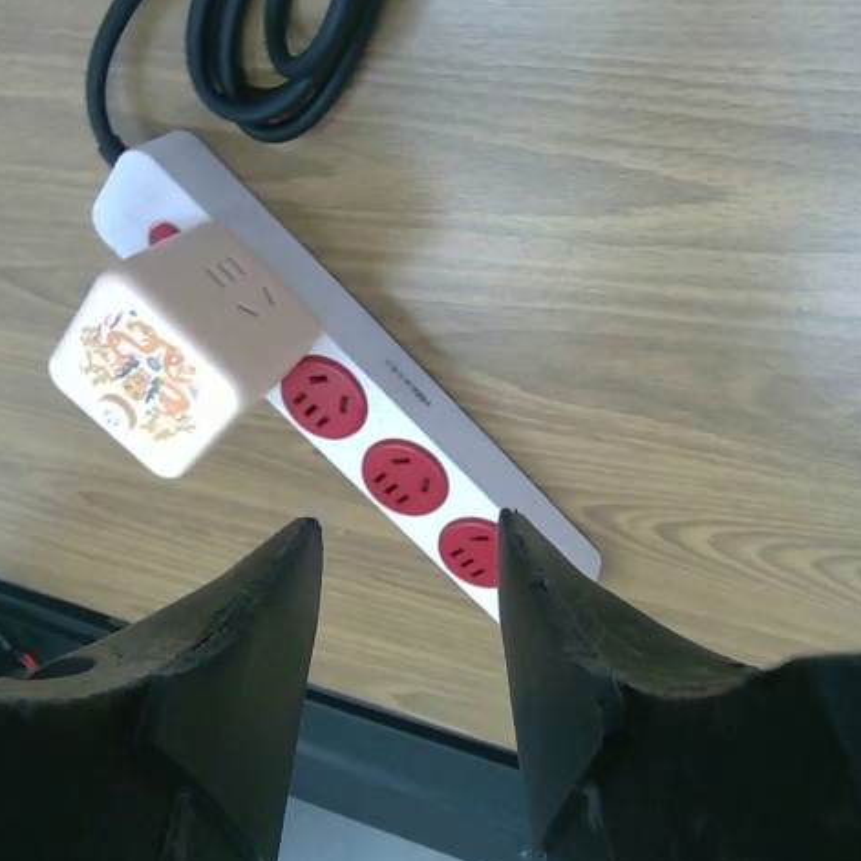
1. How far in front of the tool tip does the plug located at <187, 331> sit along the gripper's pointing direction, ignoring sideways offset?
7.4 centimeters
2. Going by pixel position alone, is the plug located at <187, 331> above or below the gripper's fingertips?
Above
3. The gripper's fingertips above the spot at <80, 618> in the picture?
Yes
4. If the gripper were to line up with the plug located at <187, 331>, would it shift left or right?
Left
